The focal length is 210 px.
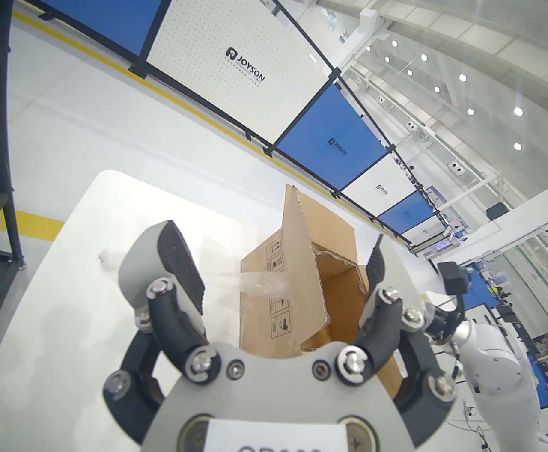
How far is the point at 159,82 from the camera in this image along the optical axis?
6.016ft

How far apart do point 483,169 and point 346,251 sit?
6944 mm

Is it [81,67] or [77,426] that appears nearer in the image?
[77,426]

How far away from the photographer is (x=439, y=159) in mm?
5540

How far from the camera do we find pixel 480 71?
13.249 ft

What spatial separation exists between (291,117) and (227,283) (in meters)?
2.277

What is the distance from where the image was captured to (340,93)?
7.080 ft

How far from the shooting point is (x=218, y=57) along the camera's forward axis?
1.725 m

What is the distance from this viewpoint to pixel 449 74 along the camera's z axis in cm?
468.8

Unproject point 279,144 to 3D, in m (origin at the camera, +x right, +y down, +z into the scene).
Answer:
(0.002, -1.000, 2.514)

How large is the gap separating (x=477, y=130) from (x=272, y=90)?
6310mm

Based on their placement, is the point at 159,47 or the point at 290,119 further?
the point at 290,119

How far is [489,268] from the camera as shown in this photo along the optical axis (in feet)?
15.768

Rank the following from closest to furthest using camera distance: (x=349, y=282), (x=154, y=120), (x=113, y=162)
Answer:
(x=349, y=282), (x=113, y=162), (x=154, y=120)

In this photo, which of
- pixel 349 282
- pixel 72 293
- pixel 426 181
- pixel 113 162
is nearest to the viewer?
pixel 72 293

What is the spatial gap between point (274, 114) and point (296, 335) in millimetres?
2364

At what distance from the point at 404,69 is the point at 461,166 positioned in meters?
3.143

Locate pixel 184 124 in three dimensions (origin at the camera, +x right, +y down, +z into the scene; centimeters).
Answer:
(-82.6, -87.9, 173.2)

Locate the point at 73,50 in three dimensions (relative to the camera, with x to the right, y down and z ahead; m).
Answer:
(-1.487, -1.259, 1.300)

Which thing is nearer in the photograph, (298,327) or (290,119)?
(298,327)

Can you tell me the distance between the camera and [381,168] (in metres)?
3.108

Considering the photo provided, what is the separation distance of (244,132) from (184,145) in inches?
40.33

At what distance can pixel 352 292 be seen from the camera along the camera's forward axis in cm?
58.7
